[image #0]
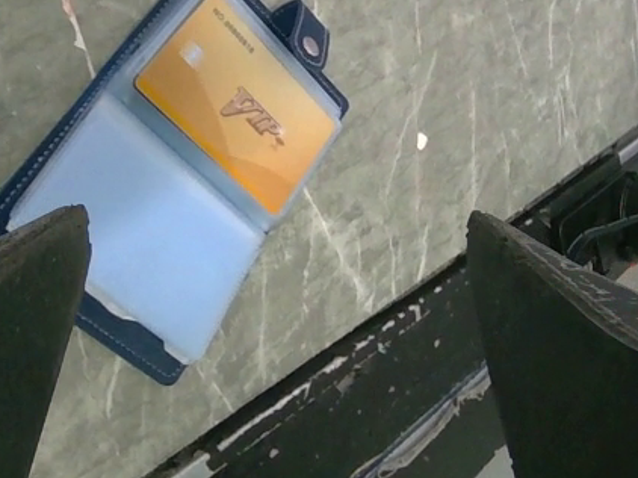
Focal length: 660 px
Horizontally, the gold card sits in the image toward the left.
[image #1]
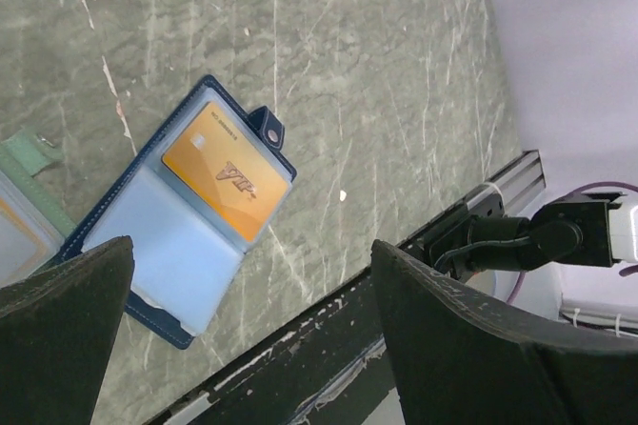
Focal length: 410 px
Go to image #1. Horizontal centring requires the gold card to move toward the right.
